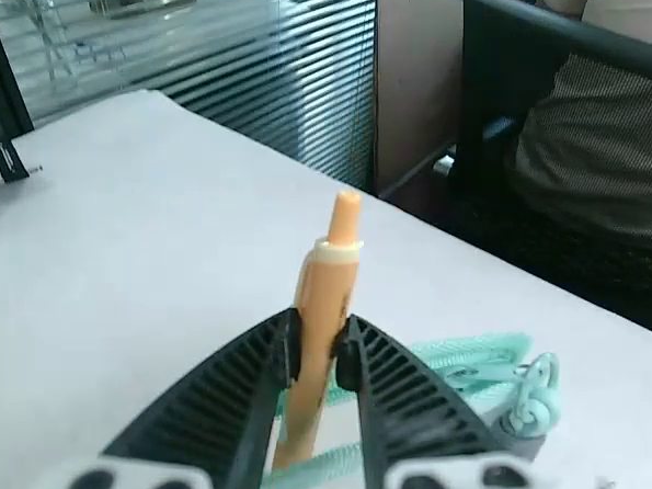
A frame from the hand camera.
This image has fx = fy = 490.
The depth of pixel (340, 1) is 114.2 cm.
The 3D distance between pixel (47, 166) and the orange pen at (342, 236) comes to 57.3 cm.
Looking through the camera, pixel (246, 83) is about 103.9 cm away.
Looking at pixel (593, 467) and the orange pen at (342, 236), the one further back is pixel (593, 467).
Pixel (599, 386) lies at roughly 39.0 cm from the camera.
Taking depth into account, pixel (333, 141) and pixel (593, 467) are 113.7 cm apart.
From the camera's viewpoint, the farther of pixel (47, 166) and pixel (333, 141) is pixel (333, 141).
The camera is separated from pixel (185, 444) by 8.8 cm.
